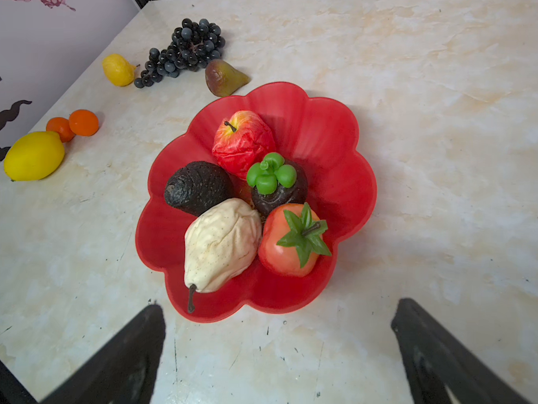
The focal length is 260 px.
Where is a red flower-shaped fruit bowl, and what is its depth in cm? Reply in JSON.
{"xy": [333, 168], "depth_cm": 28.5}
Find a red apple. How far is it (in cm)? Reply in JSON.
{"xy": [243, 142], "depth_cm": 27.9}
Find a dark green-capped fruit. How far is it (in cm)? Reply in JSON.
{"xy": [278, 185], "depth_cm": 25.7}
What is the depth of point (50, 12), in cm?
60.0
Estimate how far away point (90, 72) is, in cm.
61.4
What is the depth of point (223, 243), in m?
0.228
